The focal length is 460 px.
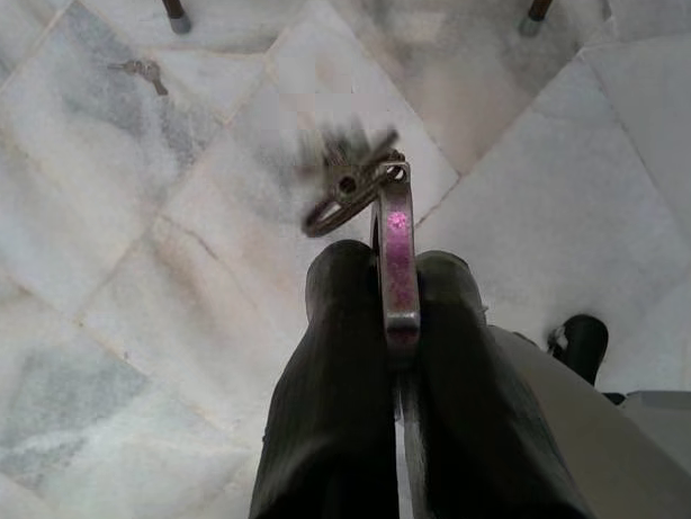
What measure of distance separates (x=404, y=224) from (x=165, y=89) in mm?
648

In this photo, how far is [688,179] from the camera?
61.9 cm

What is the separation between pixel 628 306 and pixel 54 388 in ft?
2.739

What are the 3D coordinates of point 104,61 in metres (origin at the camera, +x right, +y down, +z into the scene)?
(-0.332, -0.273, 0.624)

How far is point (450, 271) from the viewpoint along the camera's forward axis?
79mm

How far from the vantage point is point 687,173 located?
2.029 ft

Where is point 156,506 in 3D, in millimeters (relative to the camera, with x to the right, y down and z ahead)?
(-280, 367, 682)

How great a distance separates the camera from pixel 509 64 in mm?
614

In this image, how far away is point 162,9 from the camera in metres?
0.615

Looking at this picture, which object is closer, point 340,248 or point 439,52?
point 340,248

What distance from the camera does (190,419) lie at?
66.9cm

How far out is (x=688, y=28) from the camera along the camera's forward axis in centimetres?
60.7

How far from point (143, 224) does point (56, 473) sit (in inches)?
15.52

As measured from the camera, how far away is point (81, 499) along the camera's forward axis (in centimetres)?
68.4

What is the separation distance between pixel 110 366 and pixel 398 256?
0.705 meters

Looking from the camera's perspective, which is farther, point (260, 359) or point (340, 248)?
point (260, 359)

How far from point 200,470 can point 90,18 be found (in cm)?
65.6

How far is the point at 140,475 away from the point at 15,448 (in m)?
0.186

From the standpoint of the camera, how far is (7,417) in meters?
0.673

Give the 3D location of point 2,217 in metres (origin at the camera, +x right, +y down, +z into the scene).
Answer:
(-0.484, -0.059, 0.646)
